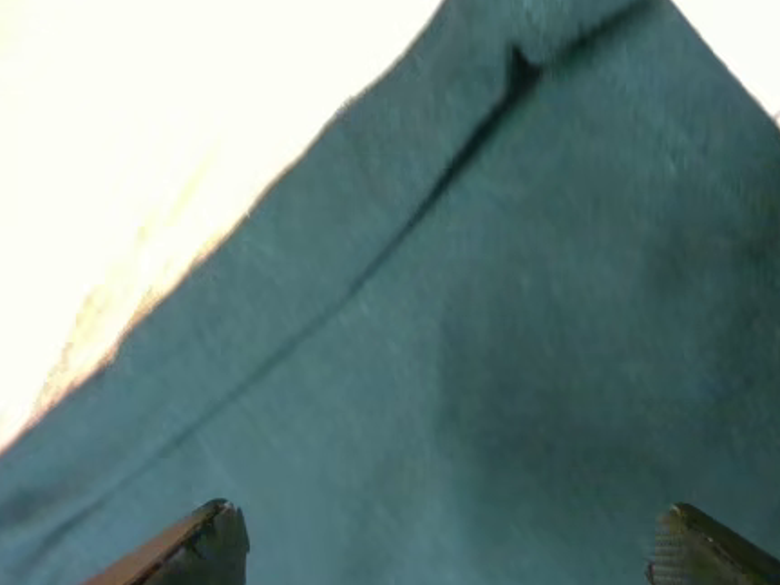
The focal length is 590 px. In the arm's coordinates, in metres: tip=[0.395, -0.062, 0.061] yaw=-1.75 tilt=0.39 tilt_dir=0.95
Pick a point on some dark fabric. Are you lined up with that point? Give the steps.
Dark fabric: pixel (551, 319)
Going straight down, the gripper lands at: (538, 385)
Offset right in the picture ≈ 0.003 m
Offset up in the picture ≈ 0.019 m
Picture right, in the arm's axes = (cos(yaw), sin(yaw)) = (cos(-1.75), sin(-1.75)) = (-0.178, -0.984)
Picture up, in the arm's axes = (-sin(yaw), cos(yaw)) = (0.984, -0.178)
Move = offset right · picture right + offset up · picture up = 0.003 · (-0.178, -0.984) + 0.019 · (0.984, -0.178) = (0.018, -0.006) m
Goal = tip + move = (0.395, -0.062) + (0.018, -0.006) = (0.413, -0.068) m
Distance to move = √(0.018² + (-0.006)²) = 0.019 m
Lined up (within 0.02 m)? 0.019 < 0.02, so yes
